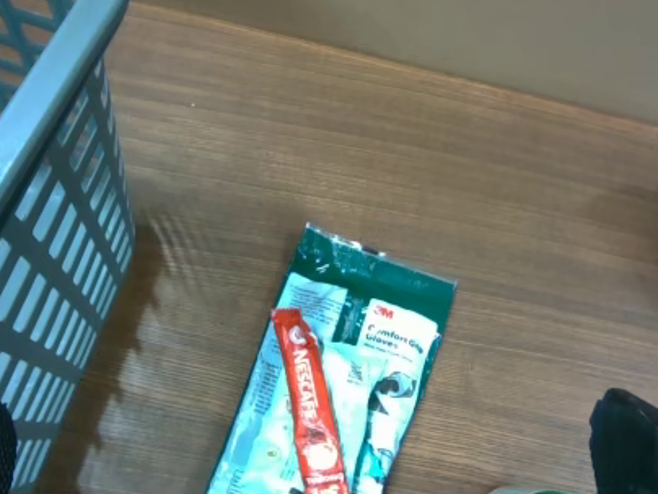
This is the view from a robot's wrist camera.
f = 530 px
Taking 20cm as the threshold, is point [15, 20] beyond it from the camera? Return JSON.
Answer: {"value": true}
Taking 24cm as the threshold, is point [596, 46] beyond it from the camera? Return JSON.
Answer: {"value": true}
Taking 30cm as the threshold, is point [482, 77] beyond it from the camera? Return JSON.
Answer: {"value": true}
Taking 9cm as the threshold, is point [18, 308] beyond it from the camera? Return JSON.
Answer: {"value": true}
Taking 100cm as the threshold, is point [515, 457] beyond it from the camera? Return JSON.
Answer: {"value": false}
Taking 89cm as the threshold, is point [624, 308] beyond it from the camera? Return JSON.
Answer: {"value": false}
